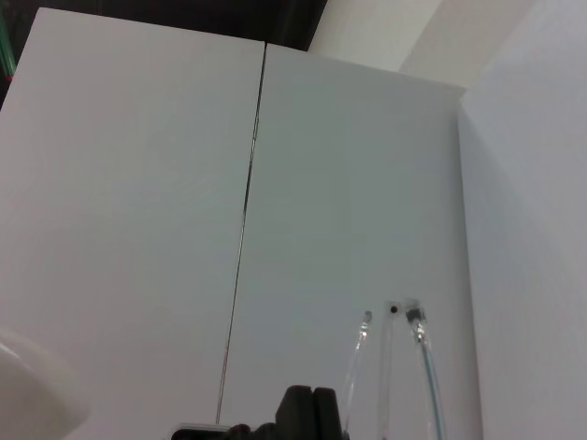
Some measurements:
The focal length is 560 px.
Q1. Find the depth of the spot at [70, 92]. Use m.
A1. 0.892 m

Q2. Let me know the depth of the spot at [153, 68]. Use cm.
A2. 94.4 cm

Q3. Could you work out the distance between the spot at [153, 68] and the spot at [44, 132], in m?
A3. 0.205 m

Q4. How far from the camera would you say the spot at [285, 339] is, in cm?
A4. 80.2 cm

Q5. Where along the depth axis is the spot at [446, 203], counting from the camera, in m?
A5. 0.962 m

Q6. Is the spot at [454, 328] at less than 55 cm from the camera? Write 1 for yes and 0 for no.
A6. 0

